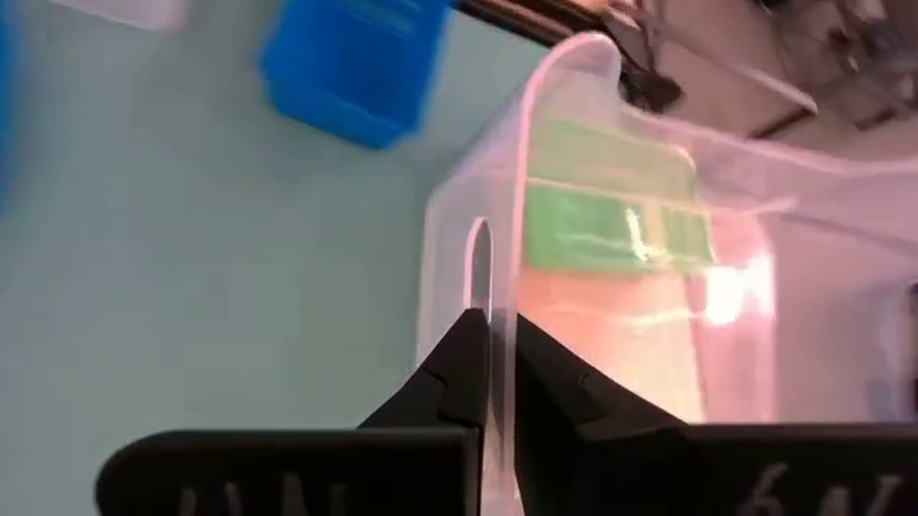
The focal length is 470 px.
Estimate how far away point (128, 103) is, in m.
0.296
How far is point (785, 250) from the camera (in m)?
0.269
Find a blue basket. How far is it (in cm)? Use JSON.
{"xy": [349, 59], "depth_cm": 37.6}
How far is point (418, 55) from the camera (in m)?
0.380
